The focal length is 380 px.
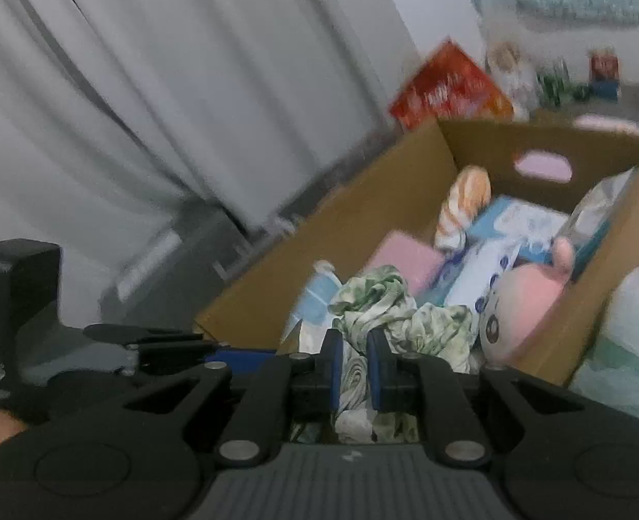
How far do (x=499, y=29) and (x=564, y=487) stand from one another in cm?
179.7

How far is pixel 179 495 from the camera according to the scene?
0.156 ft

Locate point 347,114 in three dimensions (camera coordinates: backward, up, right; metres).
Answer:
(-1.526, 0.612, 0.109)

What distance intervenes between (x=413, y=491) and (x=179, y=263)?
4.210 feet

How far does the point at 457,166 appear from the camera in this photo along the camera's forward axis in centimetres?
48.9

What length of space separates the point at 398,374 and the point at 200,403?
0.167ft

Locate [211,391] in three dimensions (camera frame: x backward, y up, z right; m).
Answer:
(-0.080, -0.029, -0.025)

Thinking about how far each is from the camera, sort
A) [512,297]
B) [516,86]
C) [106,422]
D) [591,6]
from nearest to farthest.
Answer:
[106,422]
[512,297]
[591,6]
[516,86]

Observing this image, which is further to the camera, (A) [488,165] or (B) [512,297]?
(A) [488,165]

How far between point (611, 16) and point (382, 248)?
150.1cm

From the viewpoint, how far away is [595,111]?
1.26 meters

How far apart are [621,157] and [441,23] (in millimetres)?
1579

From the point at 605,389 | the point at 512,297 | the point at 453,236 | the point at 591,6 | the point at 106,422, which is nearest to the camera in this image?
the point at 106,422

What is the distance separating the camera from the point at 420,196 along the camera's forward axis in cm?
47.4

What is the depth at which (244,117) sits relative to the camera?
4.434 ft

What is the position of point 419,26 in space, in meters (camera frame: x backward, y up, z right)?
(-1.525, 1.110, 0.445)

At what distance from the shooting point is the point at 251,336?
1.275ft

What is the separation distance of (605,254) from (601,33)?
155.3 cm

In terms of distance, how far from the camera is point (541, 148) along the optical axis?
1.113 ft

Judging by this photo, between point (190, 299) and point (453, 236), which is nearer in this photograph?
point (453, 236)

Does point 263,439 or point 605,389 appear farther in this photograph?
point 605,389

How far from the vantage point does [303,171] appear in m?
1.55

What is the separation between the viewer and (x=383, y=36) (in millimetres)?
1395
